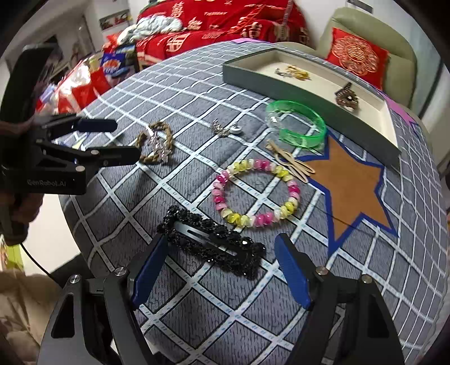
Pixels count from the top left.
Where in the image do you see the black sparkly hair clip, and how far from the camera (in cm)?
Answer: x=213, y=241, 12.0 centimetres
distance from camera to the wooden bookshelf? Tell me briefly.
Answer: I don't see any wooden bookshelf in this image.
